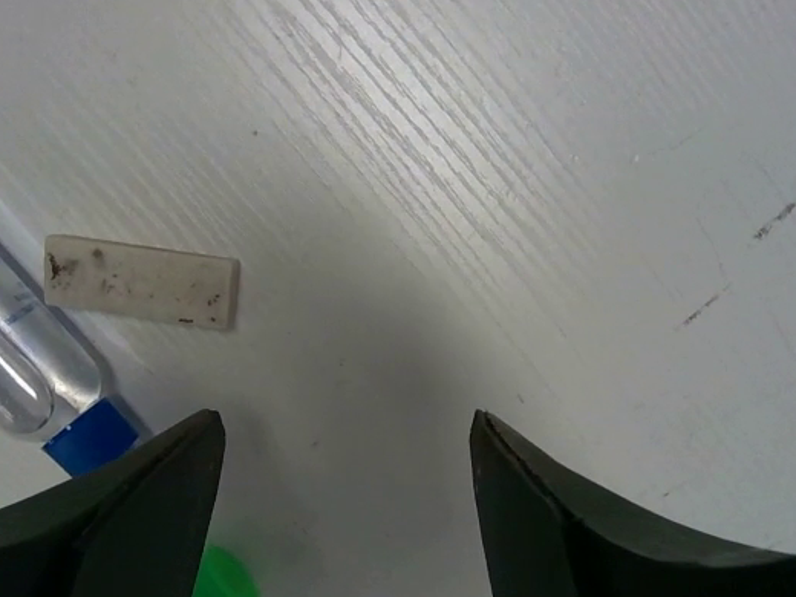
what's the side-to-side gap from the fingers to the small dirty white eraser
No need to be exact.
6 centimeters to the left

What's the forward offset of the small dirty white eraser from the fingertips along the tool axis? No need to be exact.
5 centimeters

